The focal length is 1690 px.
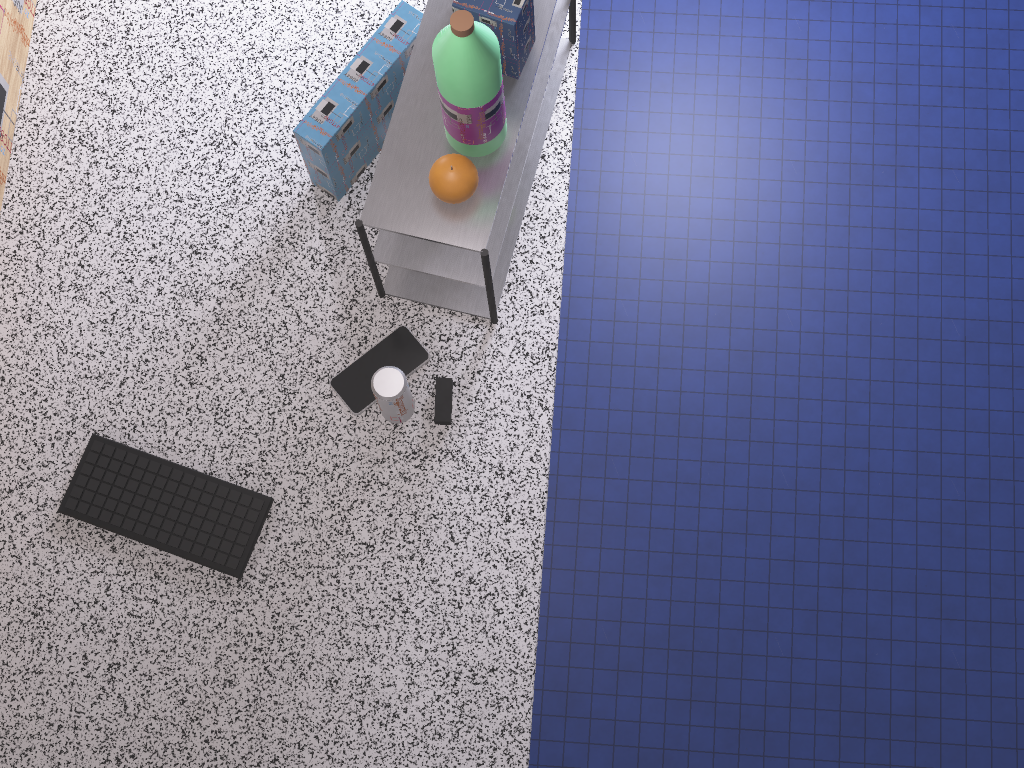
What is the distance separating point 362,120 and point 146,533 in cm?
70.4

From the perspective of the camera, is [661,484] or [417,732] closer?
[417,732]

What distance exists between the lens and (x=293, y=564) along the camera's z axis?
2531mm

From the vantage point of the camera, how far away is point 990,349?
330.9cm

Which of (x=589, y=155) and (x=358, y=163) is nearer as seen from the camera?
(x=358, y=163)

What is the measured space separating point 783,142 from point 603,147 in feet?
1.20

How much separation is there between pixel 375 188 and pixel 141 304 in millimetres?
500

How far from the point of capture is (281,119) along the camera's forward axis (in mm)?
2744

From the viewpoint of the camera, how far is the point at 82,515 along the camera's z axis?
255.0 cm

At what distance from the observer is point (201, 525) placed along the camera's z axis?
2.54 meters

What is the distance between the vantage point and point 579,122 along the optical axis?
3.48 meters

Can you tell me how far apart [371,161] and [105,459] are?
24.79 inches

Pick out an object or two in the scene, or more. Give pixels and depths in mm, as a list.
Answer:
- keyboard (166, 505): 2550 mm
- bottle (470, 85): 2183 mm

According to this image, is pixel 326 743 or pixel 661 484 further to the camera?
pixel 661 484

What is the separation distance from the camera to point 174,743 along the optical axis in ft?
8.07

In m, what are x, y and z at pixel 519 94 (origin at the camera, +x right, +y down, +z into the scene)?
(0.011, -0.414, 2.419)

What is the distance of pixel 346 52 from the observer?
2775 mm

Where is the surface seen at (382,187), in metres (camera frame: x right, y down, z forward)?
(-0.183, -0.277, 2.386)
